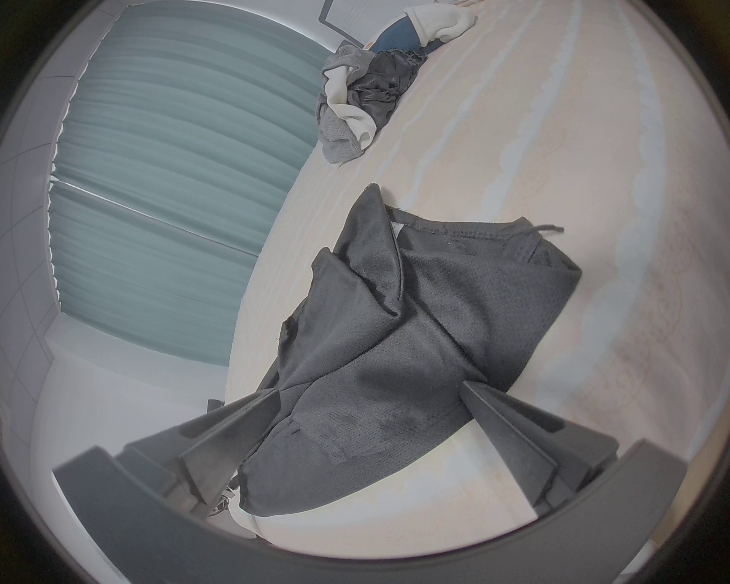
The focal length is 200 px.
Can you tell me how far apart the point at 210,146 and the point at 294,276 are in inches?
58.85

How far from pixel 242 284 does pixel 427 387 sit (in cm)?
195.4

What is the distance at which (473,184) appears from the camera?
0.342 ft

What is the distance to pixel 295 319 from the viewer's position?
0.234 meters

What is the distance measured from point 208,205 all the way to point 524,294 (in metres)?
1.794

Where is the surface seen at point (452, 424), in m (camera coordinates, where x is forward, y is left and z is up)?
(0.075, -0.040, -0.060)

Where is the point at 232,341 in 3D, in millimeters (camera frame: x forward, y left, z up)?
(1963, 1514, -558)

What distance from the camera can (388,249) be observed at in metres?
0.131

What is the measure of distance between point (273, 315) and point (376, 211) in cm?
32.5

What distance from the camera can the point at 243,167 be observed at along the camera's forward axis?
1138 millimetres

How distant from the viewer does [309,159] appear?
0.922 m

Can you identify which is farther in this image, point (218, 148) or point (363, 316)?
point (218, 148)

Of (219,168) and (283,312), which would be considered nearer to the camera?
(283,312)

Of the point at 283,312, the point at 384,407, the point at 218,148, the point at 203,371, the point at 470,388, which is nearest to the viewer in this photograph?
the point at 470,388

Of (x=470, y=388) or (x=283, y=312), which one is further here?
(x=283, y=312)

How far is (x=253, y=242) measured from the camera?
4.889ft

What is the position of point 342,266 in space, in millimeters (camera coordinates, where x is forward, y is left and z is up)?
(168, 19, 23)

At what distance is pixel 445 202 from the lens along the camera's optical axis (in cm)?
12.0

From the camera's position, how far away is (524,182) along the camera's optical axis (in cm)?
7.8

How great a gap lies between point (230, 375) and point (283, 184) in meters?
1.331

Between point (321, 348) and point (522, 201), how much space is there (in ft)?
0.511

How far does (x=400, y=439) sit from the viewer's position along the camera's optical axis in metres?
0.085

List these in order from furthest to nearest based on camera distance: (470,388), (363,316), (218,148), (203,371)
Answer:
(203,371), (218,148), (363,316), (470,388)
